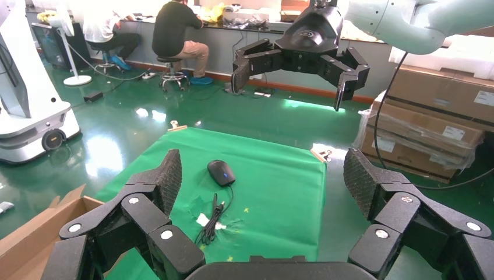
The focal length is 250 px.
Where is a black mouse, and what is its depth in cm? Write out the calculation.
Pixel: (221, 172)
Opposite edges: (213, 179), (229, 166)
Apparent size = sqrt((229 - 213)^2 + (179 - 166)^2) = 21 px
Actual size: about 5.9 cm
Depth = focal length * actual size / apparent size = 250 * 5.9 / 21 = 70.2 cm
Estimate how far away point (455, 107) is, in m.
1.66
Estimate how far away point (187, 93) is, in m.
3.41
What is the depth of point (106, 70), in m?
4.12
